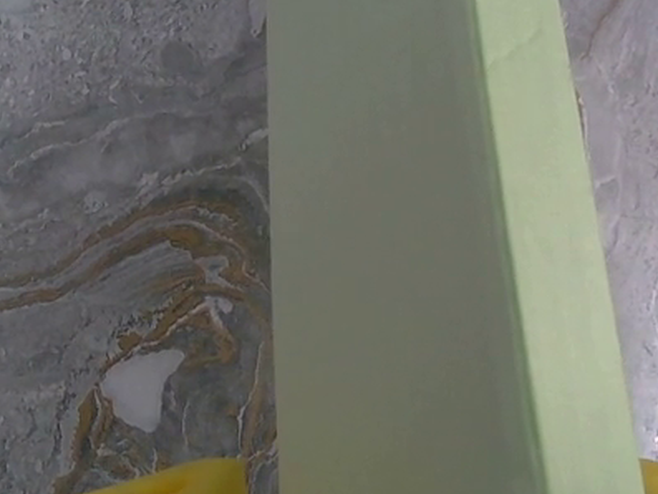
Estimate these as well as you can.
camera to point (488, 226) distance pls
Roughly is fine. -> 0.07 meters.
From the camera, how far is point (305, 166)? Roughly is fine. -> 0.10 meters.
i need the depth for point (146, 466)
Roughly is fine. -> 0.17 meters.
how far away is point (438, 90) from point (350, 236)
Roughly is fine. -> 0.02 meters.
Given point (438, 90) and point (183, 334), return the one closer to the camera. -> Point (438, 90).
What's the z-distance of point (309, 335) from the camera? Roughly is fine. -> 0.09 meters.
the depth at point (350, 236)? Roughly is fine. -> 0.09 meters.
